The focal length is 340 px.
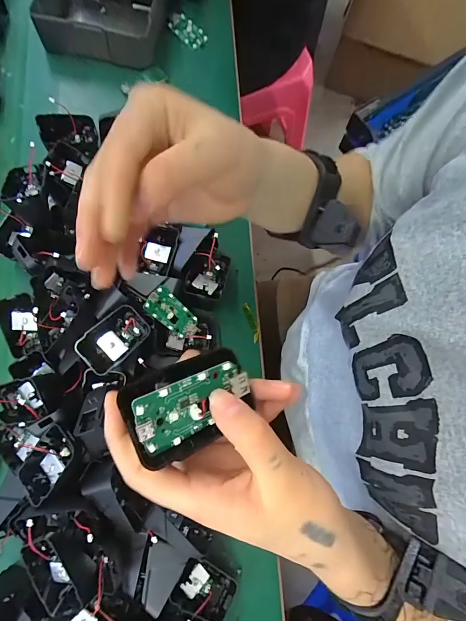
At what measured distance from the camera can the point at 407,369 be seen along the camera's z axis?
0.235m

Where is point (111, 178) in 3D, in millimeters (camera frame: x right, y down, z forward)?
(-55, -57, 153)

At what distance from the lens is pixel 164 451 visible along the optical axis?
0.158m

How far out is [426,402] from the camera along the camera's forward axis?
0.222 m

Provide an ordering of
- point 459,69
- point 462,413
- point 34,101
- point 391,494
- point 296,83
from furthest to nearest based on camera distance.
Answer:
point 296,83 > point 34,101 > point 459,69 > point 391,494 > point 462,413

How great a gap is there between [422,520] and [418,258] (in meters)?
0.166

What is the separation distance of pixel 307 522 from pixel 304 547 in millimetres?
16

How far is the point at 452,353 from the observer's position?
0.663 ft

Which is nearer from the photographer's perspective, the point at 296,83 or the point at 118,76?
the point at 118,76

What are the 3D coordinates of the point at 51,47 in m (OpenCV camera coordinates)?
(-0.265, -0.373, 0.505)

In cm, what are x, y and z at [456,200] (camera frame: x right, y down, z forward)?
(12.7, -6.1, 22.0)

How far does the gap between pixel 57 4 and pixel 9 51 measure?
0.095 metres

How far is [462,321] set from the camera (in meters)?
0.204

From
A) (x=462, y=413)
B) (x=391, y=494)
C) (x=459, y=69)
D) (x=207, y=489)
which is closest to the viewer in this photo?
(x=207, y=489)

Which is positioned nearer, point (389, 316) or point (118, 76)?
point (389, 316)

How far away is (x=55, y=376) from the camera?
0.331 m

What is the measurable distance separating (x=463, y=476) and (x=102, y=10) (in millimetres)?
718

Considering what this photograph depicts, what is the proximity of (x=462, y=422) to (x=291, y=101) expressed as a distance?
91.2 cm

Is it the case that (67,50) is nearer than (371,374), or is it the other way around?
(371,374)

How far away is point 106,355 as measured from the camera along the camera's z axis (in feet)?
1.065

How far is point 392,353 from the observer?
245 mm

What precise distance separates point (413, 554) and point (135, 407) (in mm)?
213

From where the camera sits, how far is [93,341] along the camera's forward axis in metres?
0.326
